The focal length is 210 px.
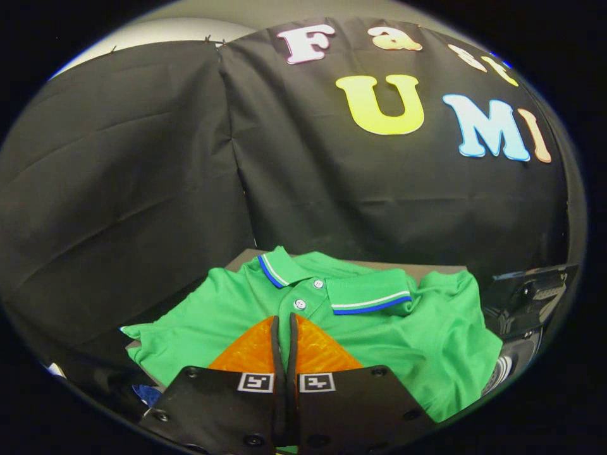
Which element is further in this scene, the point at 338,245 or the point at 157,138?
the point at 338,245

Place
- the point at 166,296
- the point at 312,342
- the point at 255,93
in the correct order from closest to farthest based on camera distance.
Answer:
the point at 312,342 → the point at 166,296 → the point at 255,93

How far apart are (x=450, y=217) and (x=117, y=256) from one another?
116.8cm

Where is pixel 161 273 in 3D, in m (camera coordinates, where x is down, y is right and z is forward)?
(0.181, -0.491, 0.581)

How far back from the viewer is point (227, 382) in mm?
56

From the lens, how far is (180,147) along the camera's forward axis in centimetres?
59.1

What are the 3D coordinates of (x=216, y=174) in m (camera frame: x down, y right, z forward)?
(-0.242, -0.333, 0.730)

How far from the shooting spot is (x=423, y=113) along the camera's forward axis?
1.812 ft

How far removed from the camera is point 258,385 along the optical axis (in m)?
0.057

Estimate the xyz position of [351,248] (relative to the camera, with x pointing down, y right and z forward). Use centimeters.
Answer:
(10.2, 20.8, 86.6)

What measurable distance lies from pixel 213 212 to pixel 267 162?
310 mm

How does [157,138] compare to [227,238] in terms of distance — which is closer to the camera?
[157,138]

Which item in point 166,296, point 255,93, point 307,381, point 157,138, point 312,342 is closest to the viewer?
point 307,381

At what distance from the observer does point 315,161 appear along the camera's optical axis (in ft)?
2.503

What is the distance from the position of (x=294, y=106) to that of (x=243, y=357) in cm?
86.7

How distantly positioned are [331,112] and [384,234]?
0.582m

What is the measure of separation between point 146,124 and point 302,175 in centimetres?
64.1

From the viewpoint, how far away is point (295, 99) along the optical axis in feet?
2.203

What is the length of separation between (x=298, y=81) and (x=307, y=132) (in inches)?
10.86

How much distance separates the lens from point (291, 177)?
80.3 cm

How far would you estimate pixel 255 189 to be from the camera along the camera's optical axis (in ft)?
2.754

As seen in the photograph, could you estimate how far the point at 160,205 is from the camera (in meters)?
0.566

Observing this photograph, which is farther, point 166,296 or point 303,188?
point 303,188
